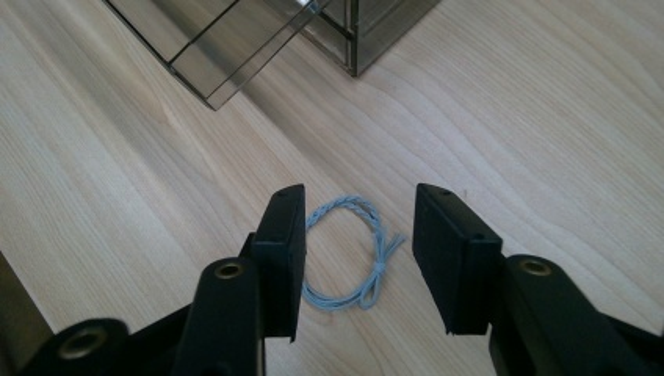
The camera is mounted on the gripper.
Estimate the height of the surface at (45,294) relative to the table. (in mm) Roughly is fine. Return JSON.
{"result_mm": 0}
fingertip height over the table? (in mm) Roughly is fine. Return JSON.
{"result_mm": 80}
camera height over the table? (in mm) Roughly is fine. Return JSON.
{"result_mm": 191}
